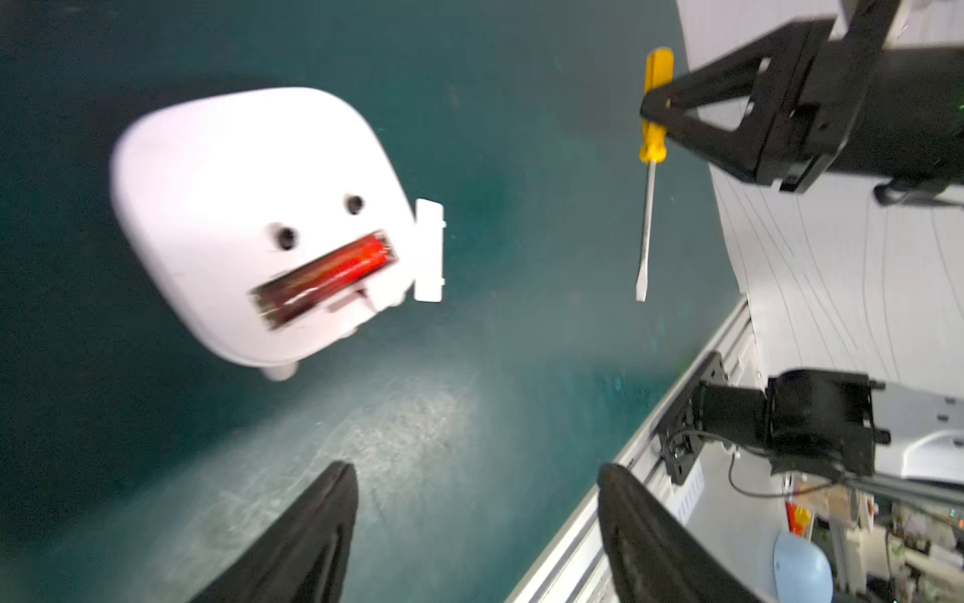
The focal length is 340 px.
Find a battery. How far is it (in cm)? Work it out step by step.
Location: (296, 292)
Edge pixels: (260, 311), (391, 248)
Apparent span = √((391 - 260)² + (311 - 248)²) = 145 px
Actual span ≈ 5.3 cm
Distance from the camera = focal length × actual span / apparent span = 340 × 5.3 / 145 = 12.4 cm
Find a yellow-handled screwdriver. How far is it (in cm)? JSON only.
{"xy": [654, 145], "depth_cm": 23.6}
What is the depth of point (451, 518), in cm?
19.5
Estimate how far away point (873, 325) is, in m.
0.505
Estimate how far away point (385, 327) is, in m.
0.179
